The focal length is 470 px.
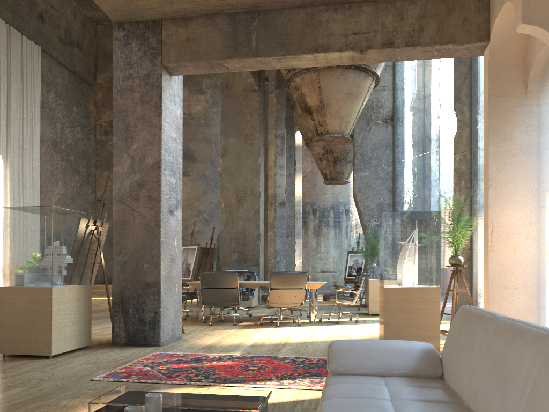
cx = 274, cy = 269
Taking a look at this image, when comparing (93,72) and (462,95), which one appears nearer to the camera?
(462,95)

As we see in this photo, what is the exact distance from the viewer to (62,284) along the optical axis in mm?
25609

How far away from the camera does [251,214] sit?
12.5 metres

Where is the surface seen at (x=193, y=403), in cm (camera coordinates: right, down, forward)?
(-40, 65, 230)

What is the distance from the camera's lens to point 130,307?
18.3 feet

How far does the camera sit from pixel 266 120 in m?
20.3

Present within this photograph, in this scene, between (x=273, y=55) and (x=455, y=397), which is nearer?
(x=455, y=397)

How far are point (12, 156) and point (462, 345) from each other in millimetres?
16428

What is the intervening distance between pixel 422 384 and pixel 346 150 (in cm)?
1255

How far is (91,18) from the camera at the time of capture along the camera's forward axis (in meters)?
19.9

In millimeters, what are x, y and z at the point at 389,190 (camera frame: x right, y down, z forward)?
(2790, -1929, 11429)

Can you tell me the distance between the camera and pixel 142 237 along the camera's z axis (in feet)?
18.3

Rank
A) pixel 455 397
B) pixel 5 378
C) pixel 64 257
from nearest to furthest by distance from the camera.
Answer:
pixel 455 397 → pixel 5 378 → pixel 64 257

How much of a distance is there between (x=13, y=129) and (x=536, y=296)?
15.8 m

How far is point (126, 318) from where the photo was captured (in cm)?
560

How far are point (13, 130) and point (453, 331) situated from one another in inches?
650

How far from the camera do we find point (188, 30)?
5.49 m

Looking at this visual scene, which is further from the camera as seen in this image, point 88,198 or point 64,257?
point 64,257

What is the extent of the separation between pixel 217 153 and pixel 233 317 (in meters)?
13.4

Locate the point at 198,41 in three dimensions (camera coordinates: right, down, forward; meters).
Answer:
(-0.88, -2.65, 5.47)

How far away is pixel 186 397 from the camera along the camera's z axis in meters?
2.41

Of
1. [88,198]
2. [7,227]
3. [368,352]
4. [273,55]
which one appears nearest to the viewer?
[368,352]

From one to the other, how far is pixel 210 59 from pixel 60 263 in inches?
955
